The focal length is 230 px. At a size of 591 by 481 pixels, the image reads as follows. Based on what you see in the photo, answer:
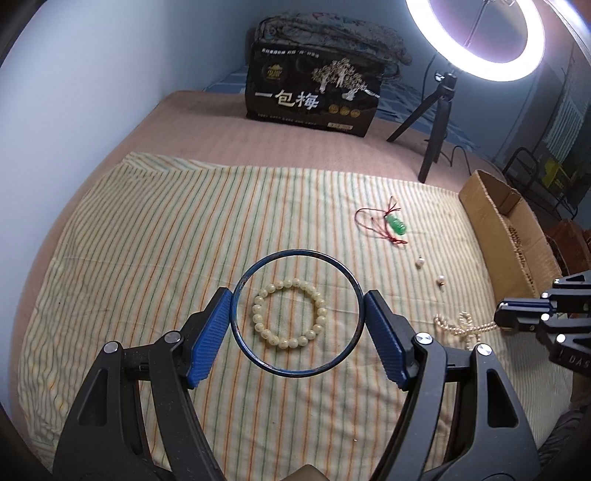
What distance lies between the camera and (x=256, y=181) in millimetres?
265

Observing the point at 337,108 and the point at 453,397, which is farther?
the point at 337,108

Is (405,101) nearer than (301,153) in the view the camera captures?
No

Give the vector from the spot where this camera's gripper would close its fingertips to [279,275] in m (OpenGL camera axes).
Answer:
(-0.015, -0.002, -0.066)

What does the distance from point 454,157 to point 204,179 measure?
55.4cm

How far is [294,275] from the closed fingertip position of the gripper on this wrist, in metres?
0.07

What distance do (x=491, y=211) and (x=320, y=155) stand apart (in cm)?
26.8

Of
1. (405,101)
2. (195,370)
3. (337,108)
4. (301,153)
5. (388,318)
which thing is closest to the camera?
(195,370)

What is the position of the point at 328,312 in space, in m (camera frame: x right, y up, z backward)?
(0.027, -0.066, -0.181)

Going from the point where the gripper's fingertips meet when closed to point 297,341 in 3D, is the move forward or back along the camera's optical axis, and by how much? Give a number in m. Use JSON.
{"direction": "forward", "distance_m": 0.029}

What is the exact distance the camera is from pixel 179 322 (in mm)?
155

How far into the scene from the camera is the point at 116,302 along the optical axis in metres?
0.15

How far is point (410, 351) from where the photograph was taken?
68 mm

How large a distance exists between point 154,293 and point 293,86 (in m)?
0.37

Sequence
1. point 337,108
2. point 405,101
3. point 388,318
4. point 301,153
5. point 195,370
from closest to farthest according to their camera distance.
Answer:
point 195,370 < point 388,318 < point 301,153 < point 337,108 < point 405,101

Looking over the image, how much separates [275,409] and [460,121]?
2087mm

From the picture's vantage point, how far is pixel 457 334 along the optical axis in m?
0.17

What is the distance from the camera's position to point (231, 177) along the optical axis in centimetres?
26.4

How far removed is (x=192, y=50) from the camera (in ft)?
1.36

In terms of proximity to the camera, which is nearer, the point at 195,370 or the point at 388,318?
the point at 195,370

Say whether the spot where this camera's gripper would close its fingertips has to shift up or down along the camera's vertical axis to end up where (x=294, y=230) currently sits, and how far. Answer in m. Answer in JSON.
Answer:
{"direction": "up", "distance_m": 0.038}

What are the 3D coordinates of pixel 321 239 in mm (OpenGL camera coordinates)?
(25, -6, -226)

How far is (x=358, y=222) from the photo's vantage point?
247 millimetres

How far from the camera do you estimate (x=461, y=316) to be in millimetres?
187

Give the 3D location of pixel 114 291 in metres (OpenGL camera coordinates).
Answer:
(-0.166, -0.053, -0.154)

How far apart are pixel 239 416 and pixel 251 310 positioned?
86mm

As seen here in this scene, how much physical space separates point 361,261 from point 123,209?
0.27 m
